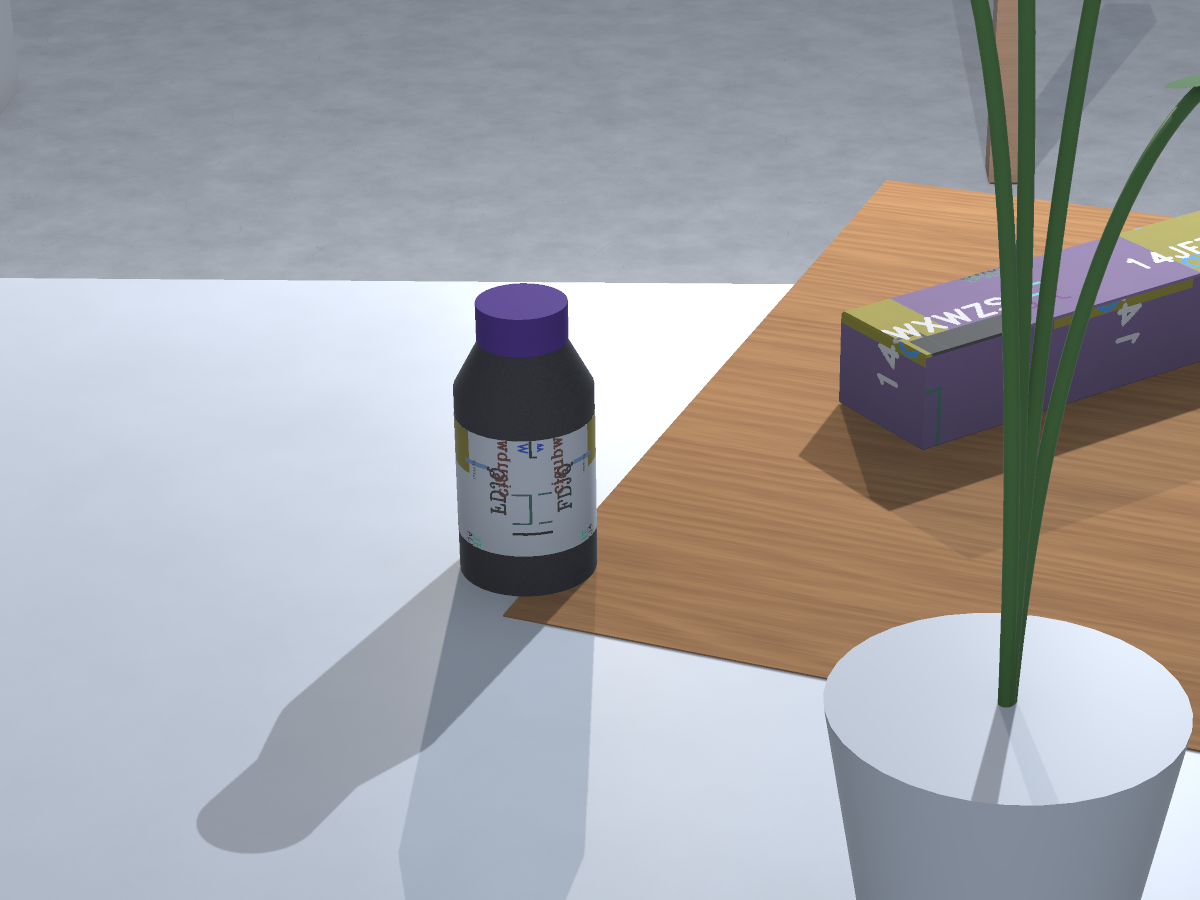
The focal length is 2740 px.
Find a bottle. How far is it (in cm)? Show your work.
Position in the image: (525, 447)
Edges: (521, 283), (528, 596)
Size in the image = sqrt((528 - 521)^2 + (596 - 283)^2) = 313 px
Real size: about 10.3 cm
Depth = focal length * real size / size in the image = 2740 * 10.3 / 313 = 90.2 cm
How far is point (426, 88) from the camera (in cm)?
365.9
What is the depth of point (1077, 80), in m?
0.629
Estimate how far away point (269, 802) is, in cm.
79.8
